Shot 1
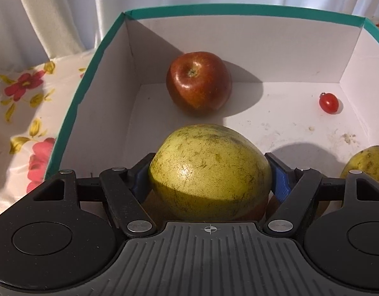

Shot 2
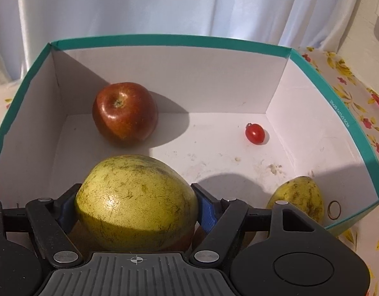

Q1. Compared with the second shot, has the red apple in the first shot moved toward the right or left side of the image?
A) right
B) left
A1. A

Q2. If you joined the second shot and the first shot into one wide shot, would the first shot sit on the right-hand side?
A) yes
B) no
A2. B

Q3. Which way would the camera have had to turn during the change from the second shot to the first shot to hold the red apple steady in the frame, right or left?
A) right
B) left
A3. A

